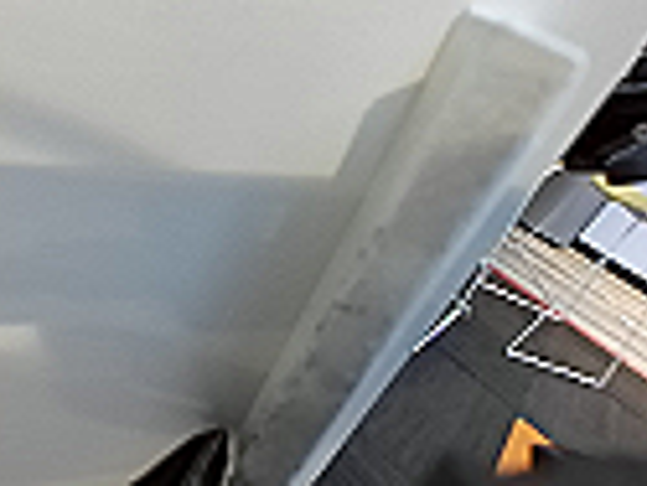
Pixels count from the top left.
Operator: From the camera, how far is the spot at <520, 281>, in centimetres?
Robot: Looks like 254.2 cm.
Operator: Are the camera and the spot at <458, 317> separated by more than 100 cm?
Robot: Yes.
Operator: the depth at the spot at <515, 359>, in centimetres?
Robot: Looks like 197.8 cm.
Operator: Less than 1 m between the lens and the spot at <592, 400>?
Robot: No.
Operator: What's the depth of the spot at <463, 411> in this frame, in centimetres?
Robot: 160.8 cm from the camera.
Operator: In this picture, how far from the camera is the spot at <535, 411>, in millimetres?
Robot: That's 1744 mm.
